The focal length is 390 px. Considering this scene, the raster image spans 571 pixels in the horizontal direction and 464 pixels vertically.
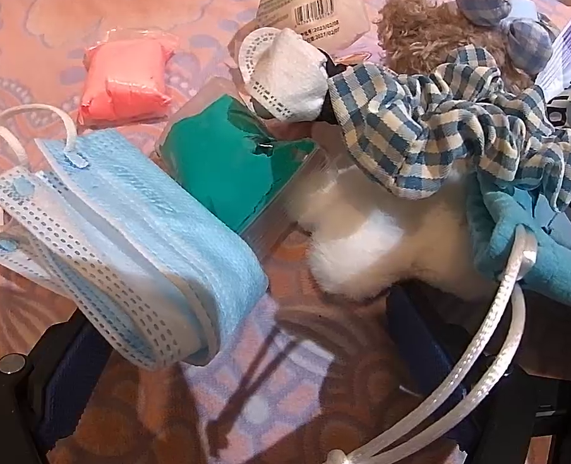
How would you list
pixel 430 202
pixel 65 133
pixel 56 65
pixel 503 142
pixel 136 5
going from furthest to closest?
1. pixel 136 5
2. pixel 56 65
3. pixel 65 133
4. pixel 430 202
5. pixel 503 142

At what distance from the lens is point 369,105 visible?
85mm

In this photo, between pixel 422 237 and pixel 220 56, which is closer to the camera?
pixel 422 237

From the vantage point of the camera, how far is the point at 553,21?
10.09 inches

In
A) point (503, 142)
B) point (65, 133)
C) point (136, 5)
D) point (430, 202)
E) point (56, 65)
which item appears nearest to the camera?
point (503, 142)

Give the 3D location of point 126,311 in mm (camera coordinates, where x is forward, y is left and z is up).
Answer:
(84, 36, -19)

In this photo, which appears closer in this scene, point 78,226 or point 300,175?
point 78,226

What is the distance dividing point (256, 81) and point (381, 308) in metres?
0.09

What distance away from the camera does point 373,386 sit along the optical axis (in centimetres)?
11.6

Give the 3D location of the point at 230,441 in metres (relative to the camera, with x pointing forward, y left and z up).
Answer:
(0.104, 0.015, -0.064)

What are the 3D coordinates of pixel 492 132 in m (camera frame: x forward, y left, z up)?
(0.077, -0.047, 0.021)

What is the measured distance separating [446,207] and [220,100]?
0.274 feet

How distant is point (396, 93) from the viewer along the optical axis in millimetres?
86

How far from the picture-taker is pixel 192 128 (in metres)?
0.13

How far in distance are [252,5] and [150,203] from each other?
0.653 feet

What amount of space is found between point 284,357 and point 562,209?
0.09 metres

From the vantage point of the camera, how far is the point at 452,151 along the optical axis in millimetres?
78

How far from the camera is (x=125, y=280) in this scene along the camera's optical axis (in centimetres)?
8.4

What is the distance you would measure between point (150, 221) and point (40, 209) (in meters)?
0.03

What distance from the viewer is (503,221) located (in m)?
0.07

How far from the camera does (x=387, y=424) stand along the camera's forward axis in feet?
0.36

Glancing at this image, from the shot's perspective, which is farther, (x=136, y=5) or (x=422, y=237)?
(x=136, y=5)

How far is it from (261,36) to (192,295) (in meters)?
0.09
